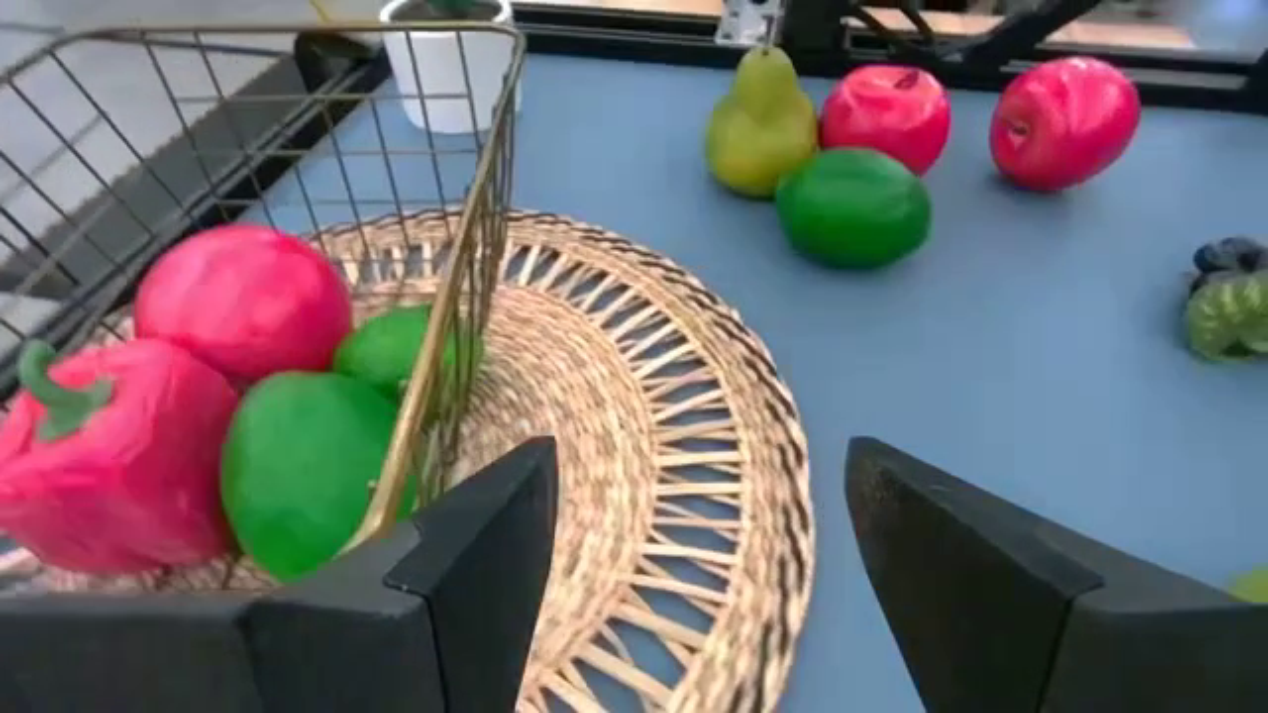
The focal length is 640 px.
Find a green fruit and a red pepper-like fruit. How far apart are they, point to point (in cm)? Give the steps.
Green fruit: at (852, 201), depth ~ 34.8 cm
Red pepper-like fruit: at (115, 426), depth ~ 20.7 cm
Difference in the image plane ~ 30.7 cm
Depth difference = 34.8 - 20.7 = 14.1 cm
Distance = sqrt(difference in the image plane**2 + depth difference**2) = sqrt(30.7**2 + 14.1**2) = 33.8 cm
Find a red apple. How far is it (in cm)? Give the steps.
Pixel: (886, 109)
Edge pixels: (830, 97), (947, 130)
Size in the image = sqrt((947 - 830)**2 + (130 - 97)**2) = 122 px
True size ~ 7.4 cm
Distance = focal length * true size / size in the image = 640 * 7.4 / 122 = 38.8 cm
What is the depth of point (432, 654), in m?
0.061
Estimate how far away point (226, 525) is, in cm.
23.4
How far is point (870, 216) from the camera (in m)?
0.347
